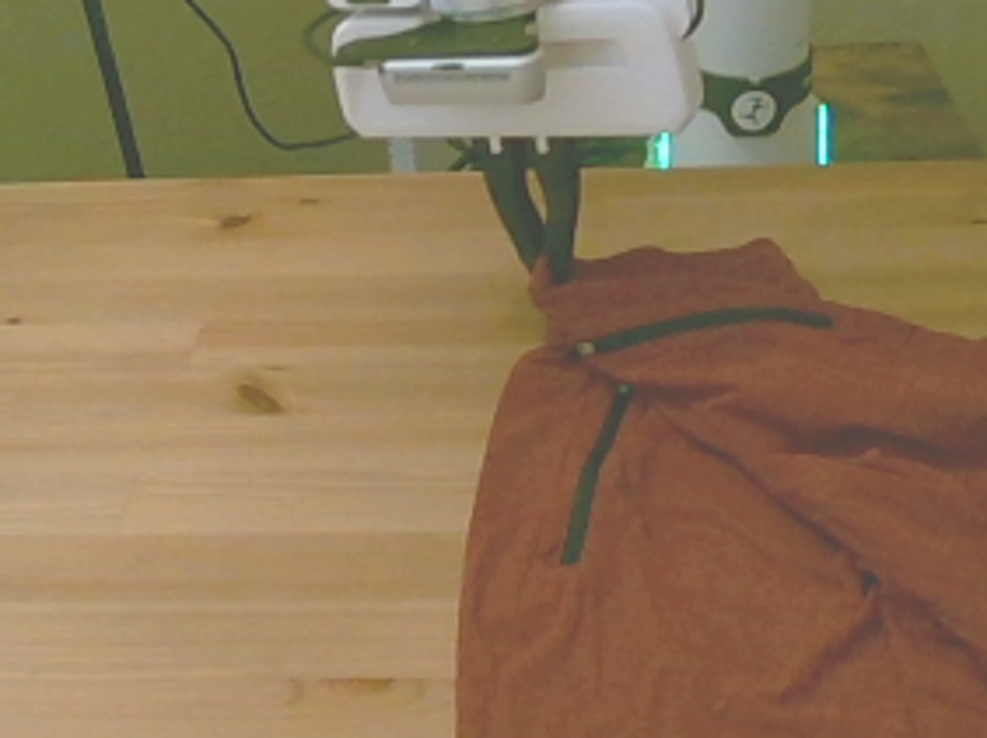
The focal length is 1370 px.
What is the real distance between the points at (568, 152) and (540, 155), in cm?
1.9
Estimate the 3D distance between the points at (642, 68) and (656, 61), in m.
0.009
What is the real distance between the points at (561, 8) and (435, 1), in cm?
6.3
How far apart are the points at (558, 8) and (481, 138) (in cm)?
9.6
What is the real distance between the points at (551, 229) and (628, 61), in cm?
11.9
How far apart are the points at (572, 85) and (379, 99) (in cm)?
11.4
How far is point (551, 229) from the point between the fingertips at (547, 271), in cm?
3.8
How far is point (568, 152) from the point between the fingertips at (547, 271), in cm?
7.8
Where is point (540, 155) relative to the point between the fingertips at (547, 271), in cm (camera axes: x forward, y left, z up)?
-5.2, 0.4, 6.3
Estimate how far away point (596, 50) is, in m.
0.692
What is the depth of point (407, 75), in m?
0.736
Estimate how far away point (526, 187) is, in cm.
76.4
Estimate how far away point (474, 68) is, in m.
0.719
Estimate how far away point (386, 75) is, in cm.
74.0
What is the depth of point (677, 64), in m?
0.679
